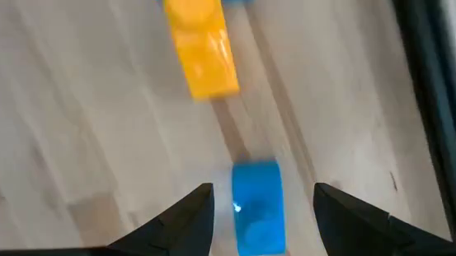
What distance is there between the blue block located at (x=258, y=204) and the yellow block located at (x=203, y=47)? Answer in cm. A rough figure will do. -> 10 cm
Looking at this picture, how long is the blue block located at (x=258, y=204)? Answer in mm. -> 60 mm
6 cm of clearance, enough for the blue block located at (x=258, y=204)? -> Yes
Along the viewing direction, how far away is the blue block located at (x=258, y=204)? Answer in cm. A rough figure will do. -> 16 cm
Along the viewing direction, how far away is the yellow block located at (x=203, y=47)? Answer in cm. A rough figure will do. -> 16 cm
